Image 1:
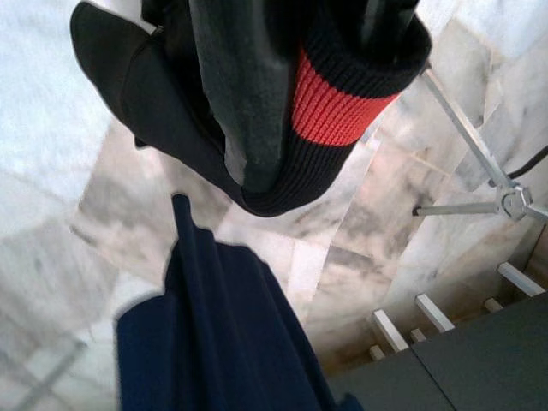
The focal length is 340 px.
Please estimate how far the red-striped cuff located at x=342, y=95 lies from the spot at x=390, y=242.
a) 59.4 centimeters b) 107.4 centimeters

b)

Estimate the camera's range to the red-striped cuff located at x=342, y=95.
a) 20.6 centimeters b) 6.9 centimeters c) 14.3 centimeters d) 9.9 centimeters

b)

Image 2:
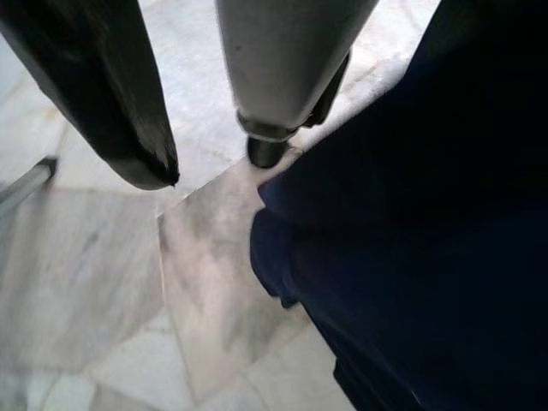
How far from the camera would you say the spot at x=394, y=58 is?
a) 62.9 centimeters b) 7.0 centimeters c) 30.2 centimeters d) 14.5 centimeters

a)

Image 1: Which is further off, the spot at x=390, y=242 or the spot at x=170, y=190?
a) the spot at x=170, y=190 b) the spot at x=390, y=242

b)

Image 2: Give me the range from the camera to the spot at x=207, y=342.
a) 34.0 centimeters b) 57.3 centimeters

b)

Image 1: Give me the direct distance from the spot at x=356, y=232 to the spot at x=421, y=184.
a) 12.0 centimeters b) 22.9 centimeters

b)

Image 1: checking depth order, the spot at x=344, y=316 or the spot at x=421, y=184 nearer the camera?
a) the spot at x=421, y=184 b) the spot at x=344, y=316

a)

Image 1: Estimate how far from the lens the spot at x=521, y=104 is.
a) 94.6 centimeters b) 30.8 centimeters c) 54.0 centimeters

a)

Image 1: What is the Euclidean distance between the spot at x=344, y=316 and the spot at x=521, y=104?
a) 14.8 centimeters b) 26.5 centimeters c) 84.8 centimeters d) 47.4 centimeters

c)

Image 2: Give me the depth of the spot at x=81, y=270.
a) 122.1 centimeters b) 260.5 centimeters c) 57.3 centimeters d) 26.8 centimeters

c)

